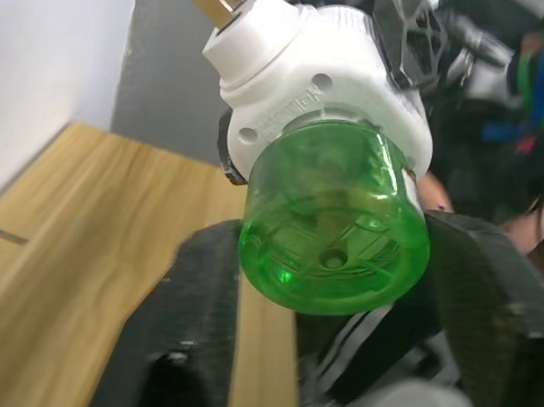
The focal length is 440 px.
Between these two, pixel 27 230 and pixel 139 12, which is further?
pixel 139 12

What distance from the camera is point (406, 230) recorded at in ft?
0.313

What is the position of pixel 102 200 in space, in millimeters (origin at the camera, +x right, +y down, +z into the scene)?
(-178, -4, 476)

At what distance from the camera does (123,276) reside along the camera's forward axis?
415 millimetres

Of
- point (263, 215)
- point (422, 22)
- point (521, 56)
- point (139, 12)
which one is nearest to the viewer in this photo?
point (263, 215)

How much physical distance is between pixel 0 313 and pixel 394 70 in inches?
13.72

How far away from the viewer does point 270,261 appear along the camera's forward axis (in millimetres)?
104

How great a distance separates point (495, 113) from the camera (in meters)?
0.330

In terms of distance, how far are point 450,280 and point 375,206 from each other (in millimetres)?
21

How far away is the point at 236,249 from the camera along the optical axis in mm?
93

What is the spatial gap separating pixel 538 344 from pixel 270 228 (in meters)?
0.057

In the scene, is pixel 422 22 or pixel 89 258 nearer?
pixel 422 22

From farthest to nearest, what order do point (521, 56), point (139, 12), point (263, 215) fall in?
point (139, 12) → point (521, 56) → point (263, 215)

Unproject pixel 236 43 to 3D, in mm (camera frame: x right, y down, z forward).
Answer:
(-10, -46, 129)

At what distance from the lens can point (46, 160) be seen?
0.486 m

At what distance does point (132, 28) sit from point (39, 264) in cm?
42.1

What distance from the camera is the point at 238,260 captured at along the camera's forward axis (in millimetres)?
95

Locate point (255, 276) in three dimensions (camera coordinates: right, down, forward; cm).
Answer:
(-0.4, 1.7, 10.5)

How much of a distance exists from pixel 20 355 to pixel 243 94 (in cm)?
29.7

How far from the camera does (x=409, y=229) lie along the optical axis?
95 mm

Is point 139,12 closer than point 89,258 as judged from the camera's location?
No

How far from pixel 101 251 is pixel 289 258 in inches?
14.25

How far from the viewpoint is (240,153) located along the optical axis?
13.5 centimetres
